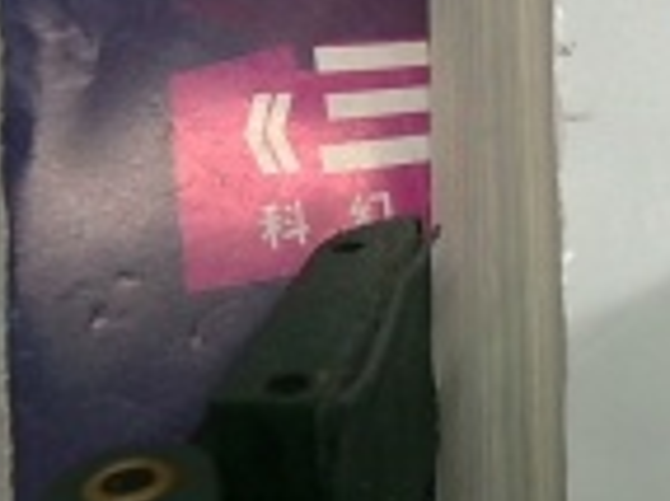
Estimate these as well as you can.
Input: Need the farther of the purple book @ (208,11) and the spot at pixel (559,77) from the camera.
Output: The purple book @ (208,11).
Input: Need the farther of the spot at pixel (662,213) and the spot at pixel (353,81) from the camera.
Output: The spot at pixel (353,81).
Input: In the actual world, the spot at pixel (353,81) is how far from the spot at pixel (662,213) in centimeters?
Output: 4.1 centimetres.
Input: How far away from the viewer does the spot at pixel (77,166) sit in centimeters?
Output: 10.8 centimetres.
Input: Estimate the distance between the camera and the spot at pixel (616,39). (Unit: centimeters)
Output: 9.9 centimetres.
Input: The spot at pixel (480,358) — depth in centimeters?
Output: 8.6 centimetres.
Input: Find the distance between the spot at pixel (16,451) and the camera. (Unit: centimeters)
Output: 9.9 centimetres.
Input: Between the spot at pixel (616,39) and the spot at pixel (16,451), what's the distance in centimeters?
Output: 6.7 centimetres.
